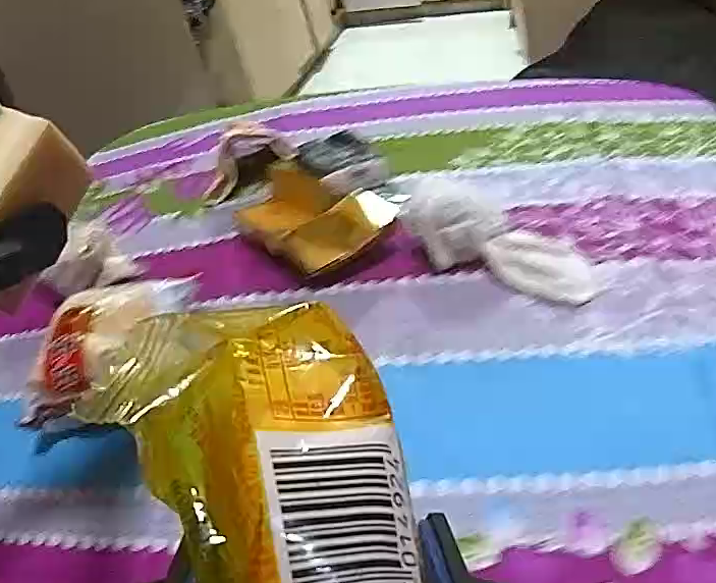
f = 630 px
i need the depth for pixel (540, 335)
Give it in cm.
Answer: Around 26.0 cm
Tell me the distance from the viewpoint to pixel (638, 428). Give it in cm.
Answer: Around 21.1 cm
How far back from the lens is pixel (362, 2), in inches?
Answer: Around 118.7 in
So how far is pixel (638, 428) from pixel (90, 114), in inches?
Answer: Around 42.1 in
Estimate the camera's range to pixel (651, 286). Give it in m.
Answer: Around 0.269 m
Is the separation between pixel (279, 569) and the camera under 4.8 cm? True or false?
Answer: False
